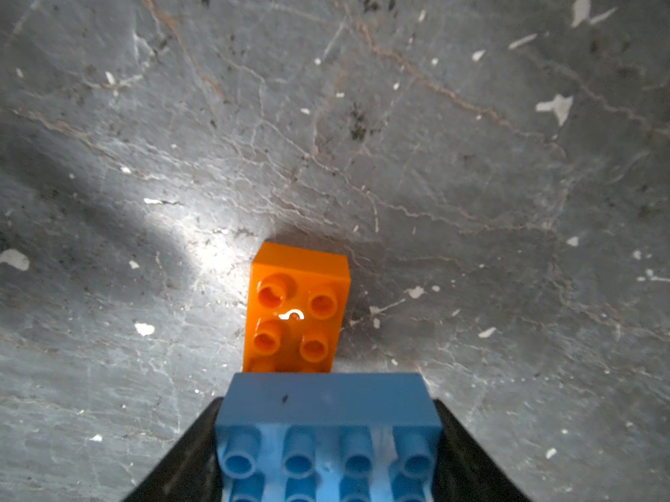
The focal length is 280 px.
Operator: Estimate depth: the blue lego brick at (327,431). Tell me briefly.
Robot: Somewhere near 3.0 inches.
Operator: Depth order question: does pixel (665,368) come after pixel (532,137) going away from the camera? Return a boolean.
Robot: True
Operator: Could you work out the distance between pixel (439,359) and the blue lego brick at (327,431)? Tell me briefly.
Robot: About 2.7 inches apart.
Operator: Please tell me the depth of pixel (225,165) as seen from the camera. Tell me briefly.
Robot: Its depth is about 3.7 inches.
